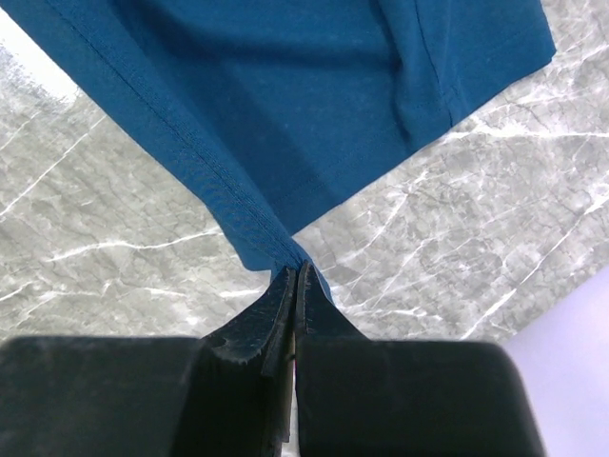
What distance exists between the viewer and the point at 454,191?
0.26 metres

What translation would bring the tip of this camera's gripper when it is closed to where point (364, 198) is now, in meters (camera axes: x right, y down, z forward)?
(0.040, -0.037, 0.099)

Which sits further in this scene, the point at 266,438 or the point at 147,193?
the point at 147,193

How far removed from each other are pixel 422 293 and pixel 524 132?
0.13m

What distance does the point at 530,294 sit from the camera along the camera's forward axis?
0.995ft

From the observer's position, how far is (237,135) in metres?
0.21

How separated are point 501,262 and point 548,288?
0.186 ft

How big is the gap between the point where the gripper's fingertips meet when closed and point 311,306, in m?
0.05

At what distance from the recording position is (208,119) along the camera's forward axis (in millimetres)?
208

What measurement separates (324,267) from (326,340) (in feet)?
0.73

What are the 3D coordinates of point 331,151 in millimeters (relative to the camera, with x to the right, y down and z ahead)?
(12, -45, 228)

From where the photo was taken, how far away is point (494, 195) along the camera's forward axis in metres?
0.27

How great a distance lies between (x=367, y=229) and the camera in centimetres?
25.6

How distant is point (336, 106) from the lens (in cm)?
21.8

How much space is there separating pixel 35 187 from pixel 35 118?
37 millimetres

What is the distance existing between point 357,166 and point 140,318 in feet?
0.56

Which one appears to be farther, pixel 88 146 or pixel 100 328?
pixel 100 328

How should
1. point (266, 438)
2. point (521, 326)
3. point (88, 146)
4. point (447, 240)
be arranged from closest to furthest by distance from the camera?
point (266, 438) < point (88, 146) < point (447, 240) < point (521, 326)

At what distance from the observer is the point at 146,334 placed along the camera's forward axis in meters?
0.24

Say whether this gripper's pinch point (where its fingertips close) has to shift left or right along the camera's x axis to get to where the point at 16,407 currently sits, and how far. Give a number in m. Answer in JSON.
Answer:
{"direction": "left", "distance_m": 0.019}

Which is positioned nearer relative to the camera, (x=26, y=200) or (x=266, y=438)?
(x=266, y=438)

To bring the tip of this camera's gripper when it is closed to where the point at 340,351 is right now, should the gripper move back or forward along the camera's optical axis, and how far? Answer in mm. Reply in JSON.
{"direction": "back", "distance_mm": 116}

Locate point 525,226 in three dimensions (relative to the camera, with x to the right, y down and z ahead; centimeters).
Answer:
(16.2, 0.0, 28.2)

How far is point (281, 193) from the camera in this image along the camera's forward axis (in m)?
0.23

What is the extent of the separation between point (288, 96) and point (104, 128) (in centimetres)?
10.3

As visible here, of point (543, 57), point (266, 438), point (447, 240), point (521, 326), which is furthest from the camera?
point (521, 326)

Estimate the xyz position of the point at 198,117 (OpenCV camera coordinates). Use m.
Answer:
(-0.062, -0.060, 0.205)
